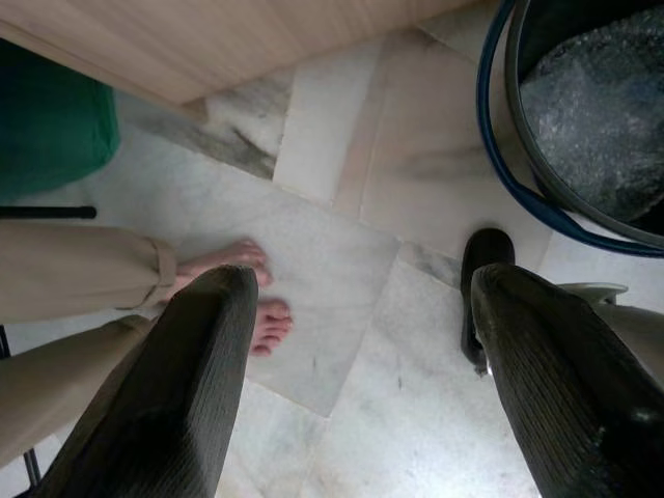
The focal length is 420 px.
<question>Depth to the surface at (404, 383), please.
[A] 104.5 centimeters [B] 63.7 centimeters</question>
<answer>B</answer>
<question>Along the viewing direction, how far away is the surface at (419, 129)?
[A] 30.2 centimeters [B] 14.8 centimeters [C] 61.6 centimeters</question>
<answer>C</answer>
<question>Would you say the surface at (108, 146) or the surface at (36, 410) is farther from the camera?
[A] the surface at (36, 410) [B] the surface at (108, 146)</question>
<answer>B</answer>
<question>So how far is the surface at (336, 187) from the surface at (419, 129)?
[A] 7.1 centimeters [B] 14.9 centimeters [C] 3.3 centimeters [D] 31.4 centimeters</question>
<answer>B</answer>
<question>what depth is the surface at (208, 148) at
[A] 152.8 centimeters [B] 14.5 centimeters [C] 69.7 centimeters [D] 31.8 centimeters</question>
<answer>C</answer>
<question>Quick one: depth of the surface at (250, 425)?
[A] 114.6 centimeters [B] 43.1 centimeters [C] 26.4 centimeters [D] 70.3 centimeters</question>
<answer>D</answer>
